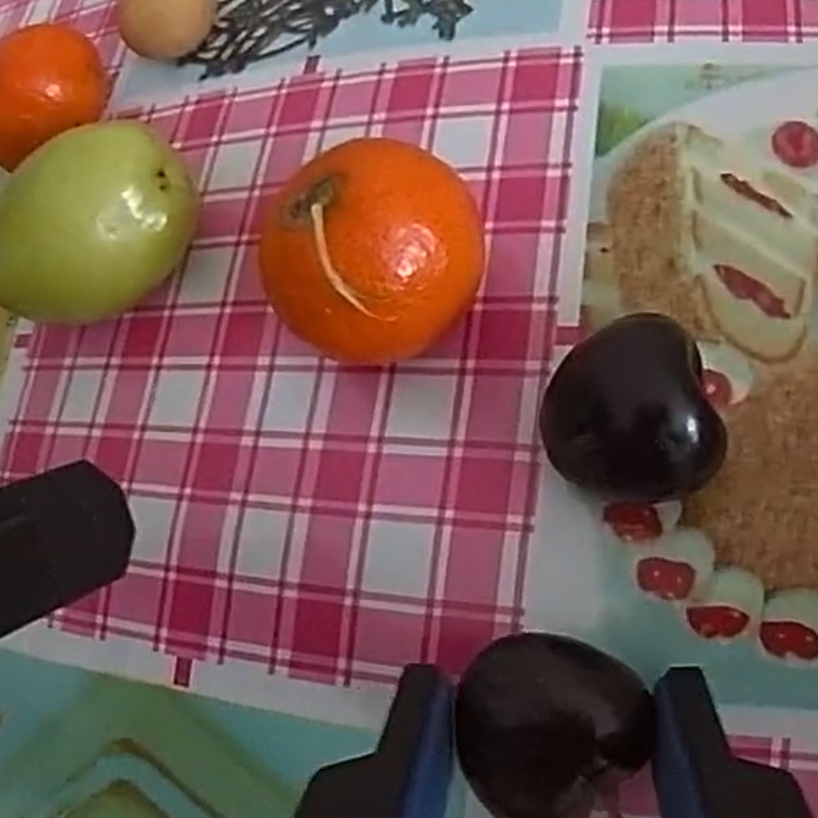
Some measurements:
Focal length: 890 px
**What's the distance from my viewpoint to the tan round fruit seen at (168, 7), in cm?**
It's about 17.5 centimeters away.

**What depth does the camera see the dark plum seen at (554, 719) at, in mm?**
Estimated at 113 millimeters.

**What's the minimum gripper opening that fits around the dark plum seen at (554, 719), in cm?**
I'd say 2.7 centimeters.

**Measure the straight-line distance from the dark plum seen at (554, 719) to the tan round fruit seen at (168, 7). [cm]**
Roughly 17.6 centimeters.

